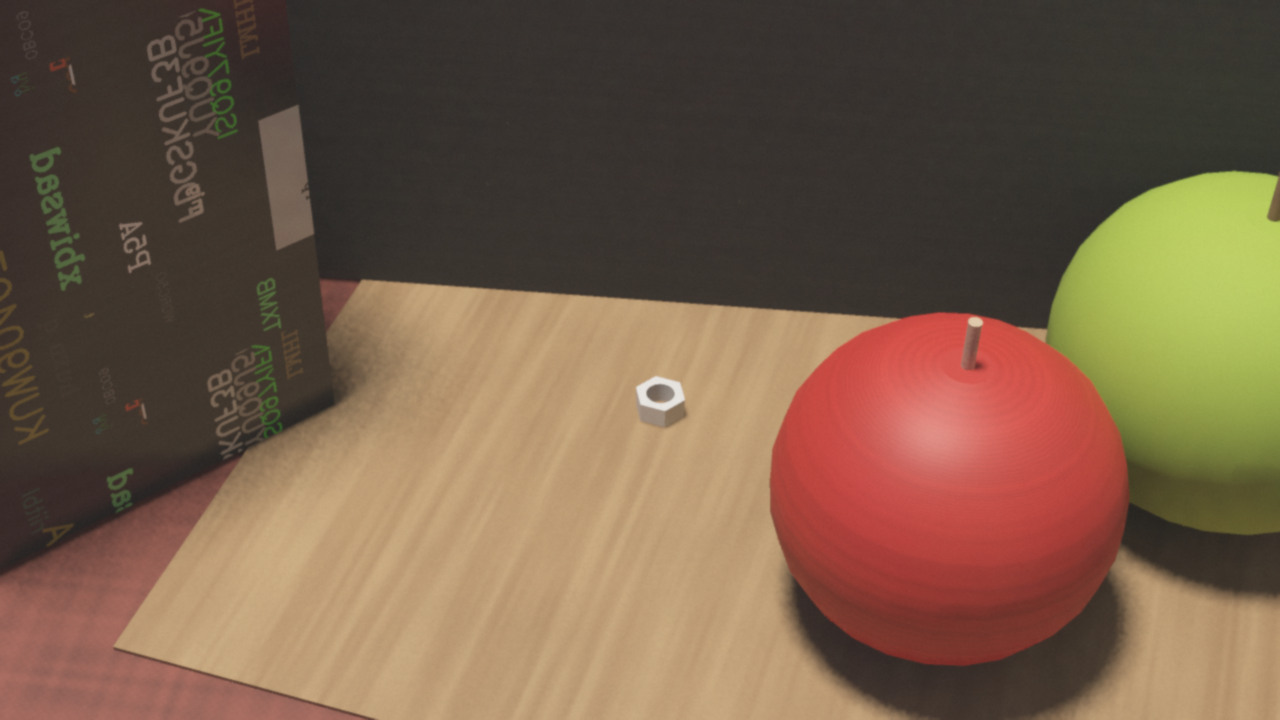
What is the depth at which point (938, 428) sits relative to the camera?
1.073 ft

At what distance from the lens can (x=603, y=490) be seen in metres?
0.396

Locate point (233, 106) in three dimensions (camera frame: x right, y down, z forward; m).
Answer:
(-0.075, -0.047, 0.352)

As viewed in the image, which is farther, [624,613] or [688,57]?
[688,57]

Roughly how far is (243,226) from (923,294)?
6.14 inches

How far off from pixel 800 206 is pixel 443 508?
10.4 cm

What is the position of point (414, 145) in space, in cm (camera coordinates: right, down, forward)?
(-5.0, -4.7, 41.9)

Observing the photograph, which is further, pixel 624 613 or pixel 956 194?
pixel 956 194

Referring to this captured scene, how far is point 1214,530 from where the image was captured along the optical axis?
0.372 m

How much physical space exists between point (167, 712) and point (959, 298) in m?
0.196

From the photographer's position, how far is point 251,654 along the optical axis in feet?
1.188

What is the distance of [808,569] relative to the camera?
343 mm

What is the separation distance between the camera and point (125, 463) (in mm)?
382

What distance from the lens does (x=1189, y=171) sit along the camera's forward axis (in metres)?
0.405

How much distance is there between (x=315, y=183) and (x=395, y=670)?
0.123m

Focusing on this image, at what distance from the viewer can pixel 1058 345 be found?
1.231 feet

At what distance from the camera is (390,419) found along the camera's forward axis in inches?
16.19

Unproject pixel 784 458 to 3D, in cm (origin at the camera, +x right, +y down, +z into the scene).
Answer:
(2.6, 1.8, 34.6)

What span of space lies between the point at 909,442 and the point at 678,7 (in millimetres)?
114

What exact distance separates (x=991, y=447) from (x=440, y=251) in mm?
160
